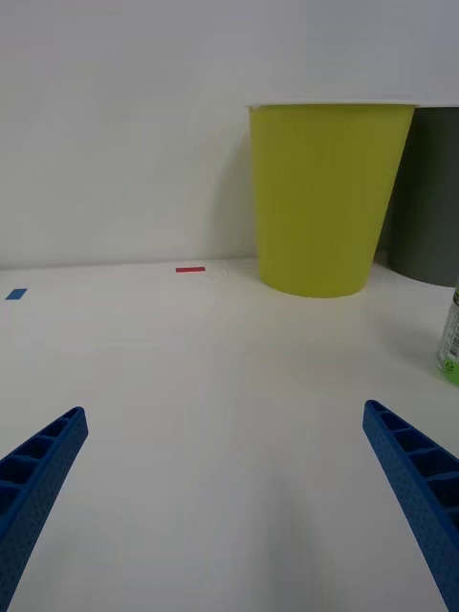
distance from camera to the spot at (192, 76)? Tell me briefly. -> The camera is 51.0 centimetres from the spot at (192, 76).
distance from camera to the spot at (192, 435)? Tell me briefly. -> The camera is 28.4 centimetres from the spot at (192, 435).
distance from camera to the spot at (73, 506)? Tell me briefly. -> The camera is 23.2 centimetres from the spot at (73, 506).
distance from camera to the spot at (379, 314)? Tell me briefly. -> The camera is 45.4 centimetres from the spot at (379, 314).
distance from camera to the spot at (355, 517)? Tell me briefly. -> The camera is 22.4 centimetres from the spot at (355, 517).
